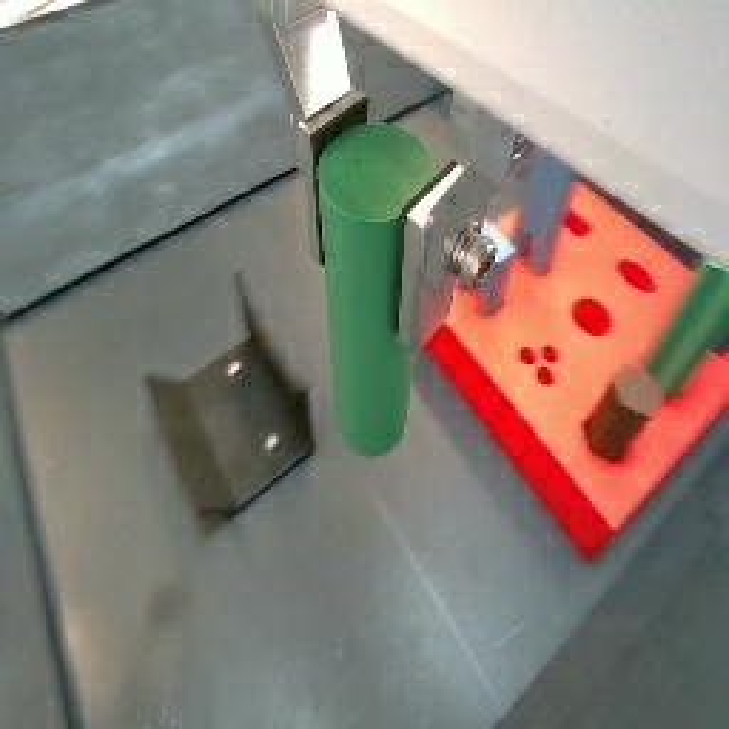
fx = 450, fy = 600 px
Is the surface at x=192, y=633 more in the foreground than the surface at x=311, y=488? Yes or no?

Yes

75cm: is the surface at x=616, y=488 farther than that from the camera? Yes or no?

No

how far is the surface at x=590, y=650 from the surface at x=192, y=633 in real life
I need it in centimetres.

About 28.7cm

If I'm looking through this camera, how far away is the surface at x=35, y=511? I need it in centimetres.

About 37.9cm

